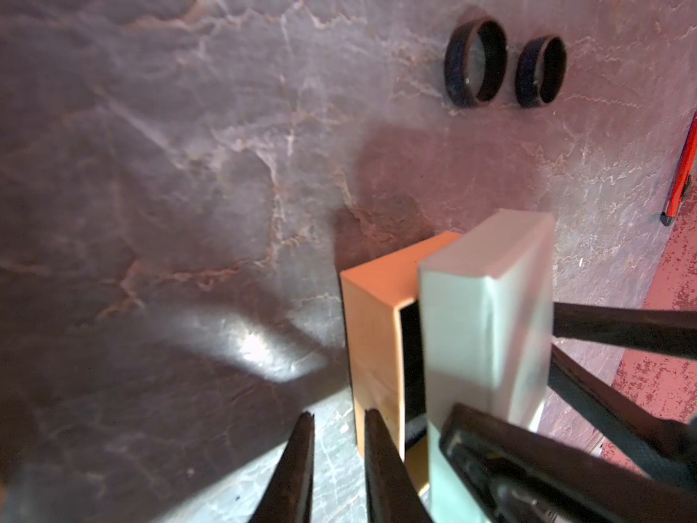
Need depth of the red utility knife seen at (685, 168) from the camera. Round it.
roughly 29 cm
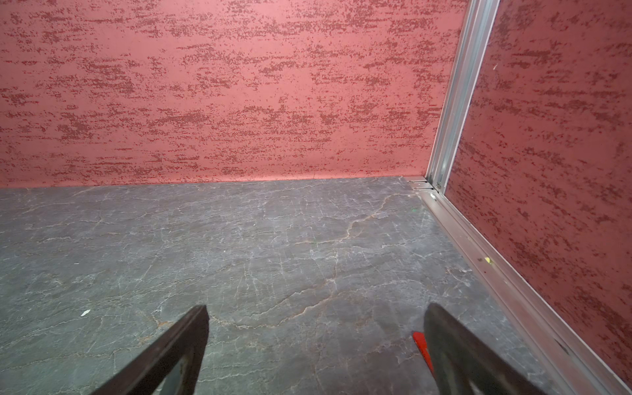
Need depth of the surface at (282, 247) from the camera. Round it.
roughly 32 cm
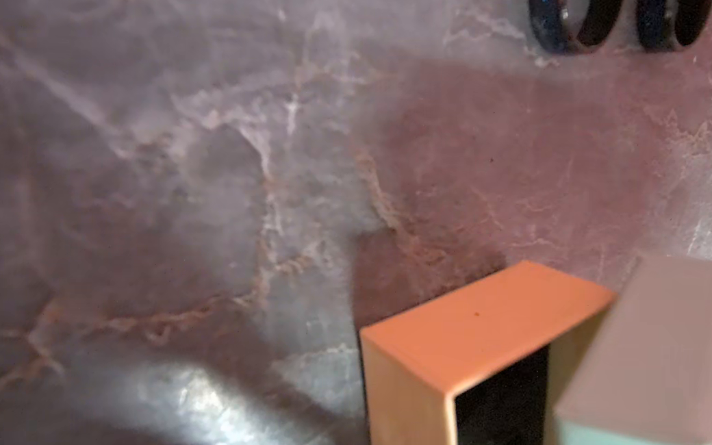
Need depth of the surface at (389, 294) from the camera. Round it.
roughly 9 cm
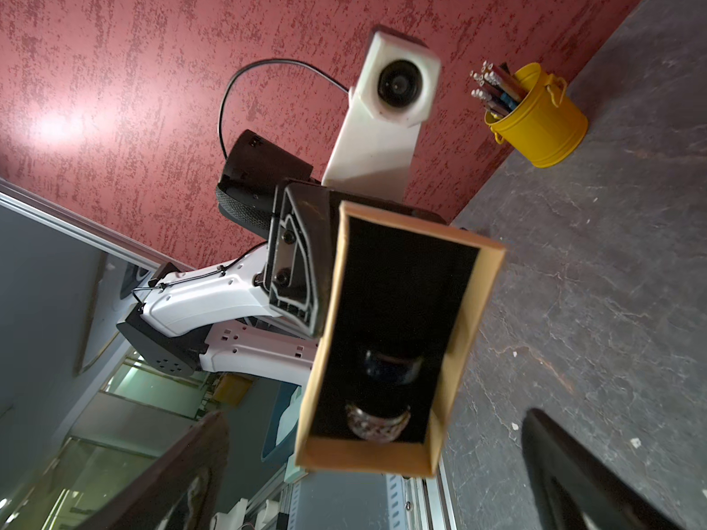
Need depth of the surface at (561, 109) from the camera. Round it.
roughly 41 cm
